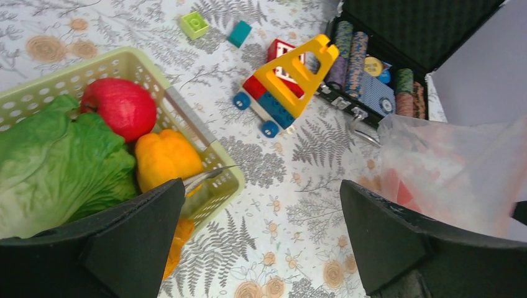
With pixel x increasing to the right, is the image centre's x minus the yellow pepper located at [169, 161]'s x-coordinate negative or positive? positive
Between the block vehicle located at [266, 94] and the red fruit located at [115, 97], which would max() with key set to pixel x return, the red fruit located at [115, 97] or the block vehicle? the block vehicle
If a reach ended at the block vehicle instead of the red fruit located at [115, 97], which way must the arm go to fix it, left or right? left
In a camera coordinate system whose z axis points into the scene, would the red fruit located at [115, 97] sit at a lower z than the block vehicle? yes
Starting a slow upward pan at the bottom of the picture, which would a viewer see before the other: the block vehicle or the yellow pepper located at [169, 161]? the yellow pepper
